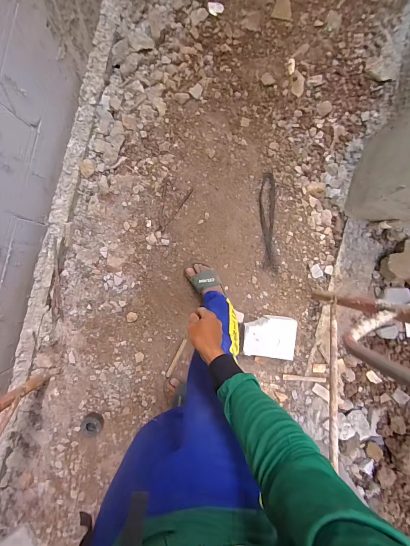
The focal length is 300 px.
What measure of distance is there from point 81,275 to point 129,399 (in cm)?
57.5

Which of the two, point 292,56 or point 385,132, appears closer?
point 385,132

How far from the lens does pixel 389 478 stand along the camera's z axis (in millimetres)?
1157

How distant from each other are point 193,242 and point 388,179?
28.23 inches

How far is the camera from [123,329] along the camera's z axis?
1275 mm

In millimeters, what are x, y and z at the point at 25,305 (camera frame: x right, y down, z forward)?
(-737, 135, 1215)

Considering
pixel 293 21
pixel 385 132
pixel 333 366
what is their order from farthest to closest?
pixel 293 21 > pixel 385 132 > pixel 333 366

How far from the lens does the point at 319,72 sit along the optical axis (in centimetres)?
121.7

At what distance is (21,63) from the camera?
0.866m

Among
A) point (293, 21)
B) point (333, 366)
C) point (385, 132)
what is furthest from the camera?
point (293, 21)

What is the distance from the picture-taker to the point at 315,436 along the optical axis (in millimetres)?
1209

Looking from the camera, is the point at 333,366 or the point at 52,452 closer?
the point at 333,366

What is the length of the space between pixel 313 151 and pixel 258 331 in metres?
0.784

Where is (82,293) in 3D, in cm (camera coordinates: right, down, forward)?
(-53.2, 8.7, 128.0)

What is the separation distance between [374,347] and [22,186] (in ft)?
4.825

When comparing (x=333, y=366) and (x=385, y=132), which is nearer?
(x=333, y=366)

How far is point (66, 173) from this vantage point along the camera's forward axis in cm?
122.1

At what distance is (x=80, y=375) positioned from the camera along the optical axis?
50.61 inches

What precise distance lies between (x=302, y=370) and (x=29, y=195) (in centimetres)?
125.9

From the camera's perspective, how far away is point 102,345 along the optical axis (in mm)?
1283

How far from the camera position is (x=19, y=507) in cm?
131.5

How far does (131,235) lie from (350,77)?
1116 millimetres

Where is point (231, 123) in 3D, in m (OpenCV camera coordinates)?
(0.113, -0.635, 1.252)
